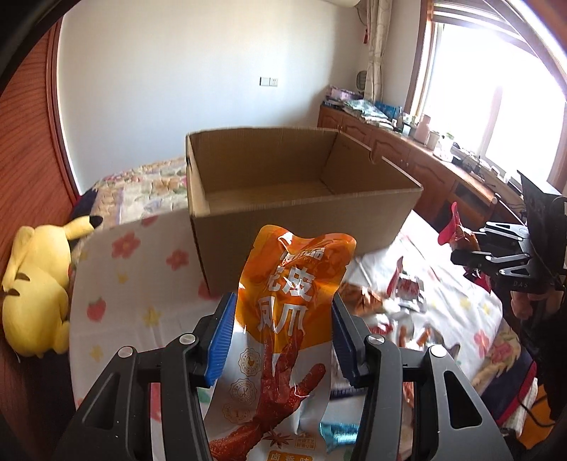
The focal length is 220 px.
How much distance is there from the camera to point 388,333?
0.696 feet

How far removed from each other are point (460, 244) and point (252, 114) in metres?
1.98

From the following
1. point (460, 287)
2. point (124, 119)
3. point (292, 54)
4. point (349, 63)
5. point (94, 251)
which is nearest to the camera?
point (94, 251)

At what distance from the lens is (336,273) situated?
0.411 ft

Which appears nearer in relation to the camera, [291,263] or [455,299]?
[291,263]

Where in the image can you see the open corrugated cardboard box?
(301, 199)

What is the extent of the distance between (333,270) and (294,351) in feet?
0.17

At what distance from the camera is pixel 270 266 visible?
12.9 cm

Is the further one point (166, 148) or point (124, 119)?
point (166, 148)

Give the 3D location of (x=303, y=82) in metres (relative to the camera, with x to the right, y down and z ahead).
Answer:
(0.204, -1.489, 1.654)

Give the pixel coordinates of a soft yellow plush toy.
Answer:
(34,287)

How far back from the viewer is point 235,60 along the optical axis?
1.30 metres

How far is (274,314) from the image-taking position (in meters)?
0.11

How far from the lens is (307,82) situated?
1.67 m

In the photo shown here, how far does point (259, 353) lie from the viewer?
0.10 m

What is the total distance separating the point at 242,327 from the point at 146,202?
88.0 centimetres

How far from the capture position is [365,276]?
289 millimetres

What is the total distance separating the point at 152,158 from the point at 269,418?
2.05 m

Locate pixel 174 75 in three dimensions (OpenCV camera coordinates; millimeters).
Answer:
(-835, -1291, 1181)
